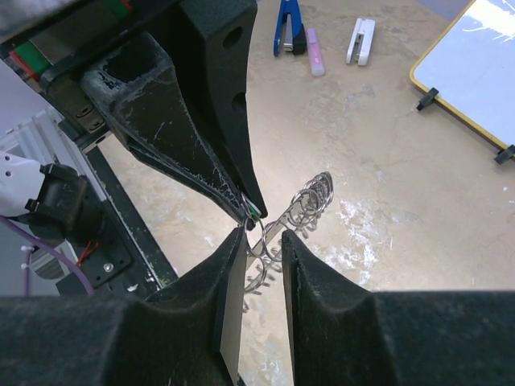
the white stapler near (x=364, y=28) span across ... 3.9 centimeters
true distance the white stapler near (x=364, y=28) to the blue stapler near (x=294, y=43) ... 13.8 centimeters
